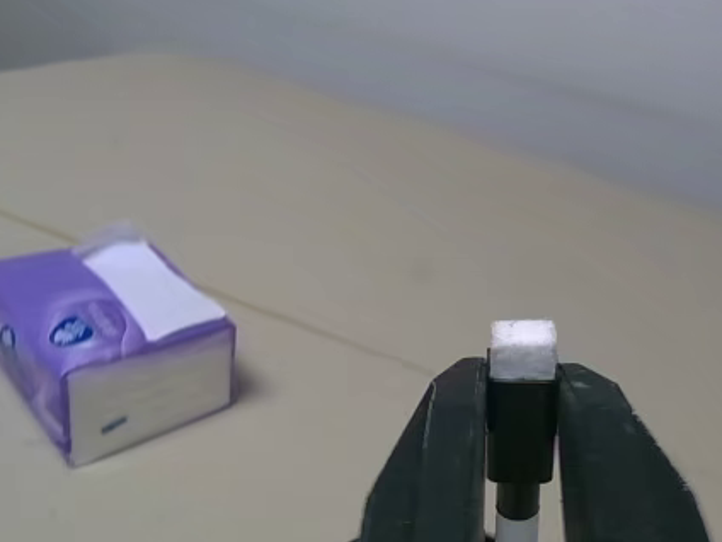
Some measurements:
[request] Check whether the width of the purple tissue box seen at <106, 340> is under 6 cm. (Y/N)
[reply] N.
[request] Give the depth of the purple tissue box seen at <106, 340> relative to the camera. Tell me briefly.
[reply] The camera is separated from the purple tissue box seen at <106, 340> by 0.333 m.
